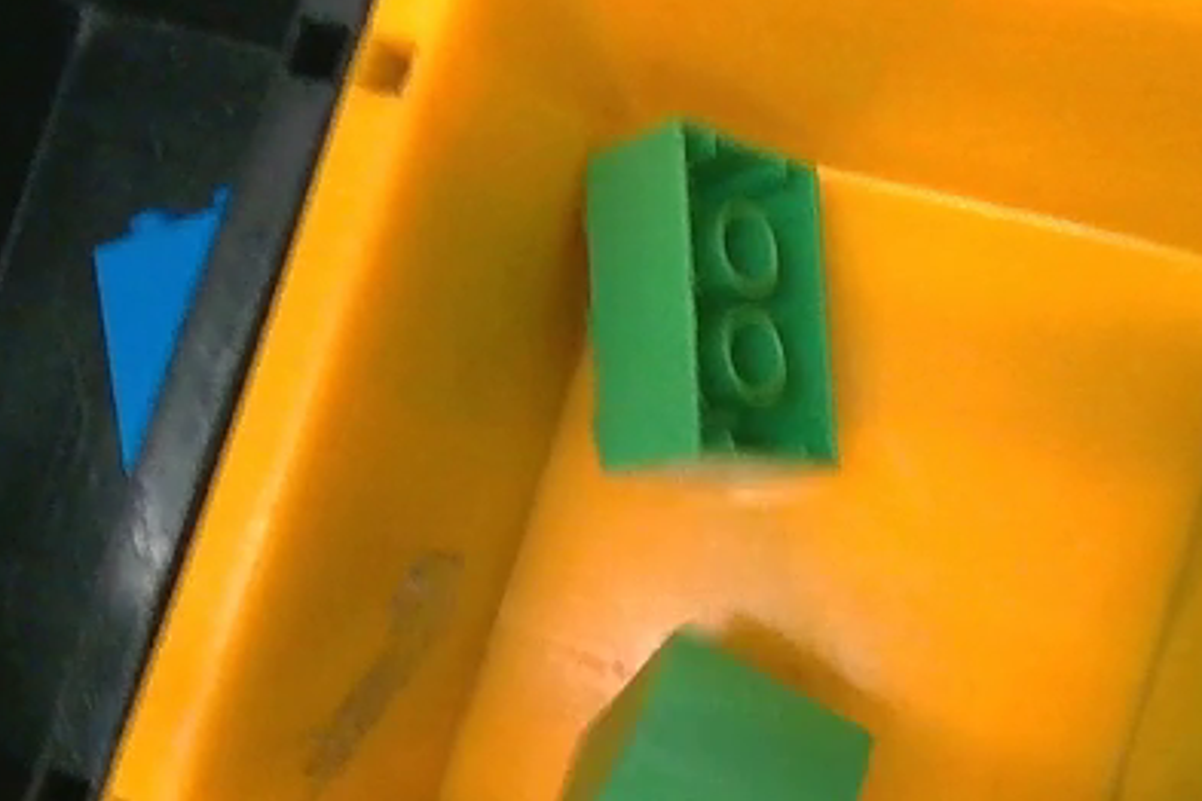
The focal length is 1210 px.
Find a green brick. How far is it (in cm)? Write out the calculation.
Location: (704, 258)
Endpoints: (699, 128), (718, 458)
Apparent span = √((718 − 699)² + (458 − 128)²) = 331 px
Actual span ≈ 4.7 cm
Distance from the camera = focal length × actual span ÷ apparent span = 1210 × 4.7 ÷ 331 = 17.2 cm
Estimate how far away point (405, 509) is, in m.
0.155
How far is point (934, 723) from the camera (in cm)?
18.2
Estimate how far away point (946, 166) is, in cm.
17.7
